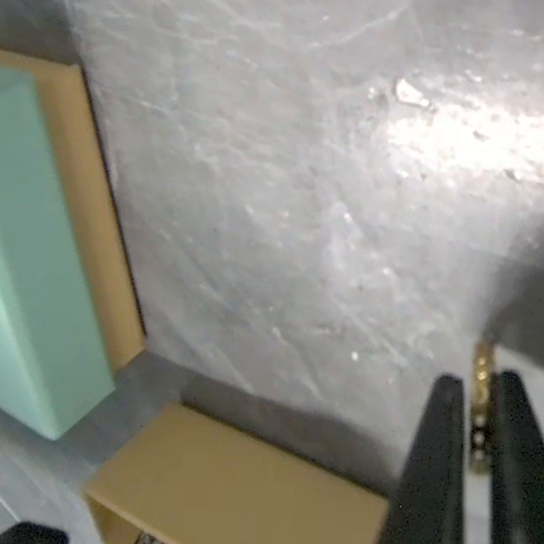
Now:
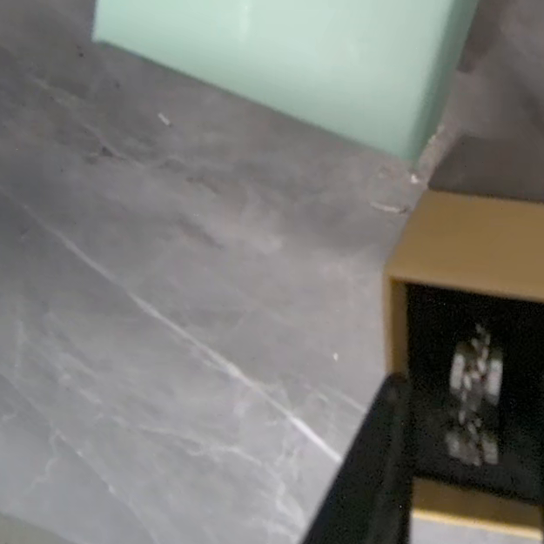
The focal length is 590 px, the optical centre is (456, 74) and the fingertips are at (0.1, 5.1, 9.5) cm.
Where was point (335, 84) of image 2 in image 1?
[10, 396]
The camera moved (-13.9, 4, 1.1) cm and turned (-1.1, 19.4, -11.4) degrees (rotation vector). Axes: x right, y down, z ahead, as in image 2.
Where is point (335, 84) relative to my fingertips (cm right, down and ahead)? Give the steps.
In image 1: (10, 396)
Lens distortion: small
Corrected for the turn = (10, 396) rotated by (1.1, -19.4, 11.4) degrees = (-522, 366)
Shift in x = -522 - 335 = -857 px
Pixels from centre = -522 - 456 = -978 px
Depth = (focal length * move right - pixels from centre * move ahead) / shift = (590 * (-13.9) - (-978) * 1.1) / (-857) = (-8201 - (-1075.8)) / (-857) = -7125.2 / (-857) = 8.3 cm
Right of the camera = (x - centre x) * depth / focal length = (335 - 456) * 8.3 / 590 = -1.7 cm
Down from the camera = (y - centre y) * depth / focal length = (84 - 74) * 8.3 / 590 = 0.1 cm
From the fingertips = (right, down, depth) - fingertips = (-1.7, 0.1, 8.3) - (0.1, 5.1, 9.5) = (-1.8, -5.0, -1.2) cm
If I closed now, would that point be between the fingertips? no
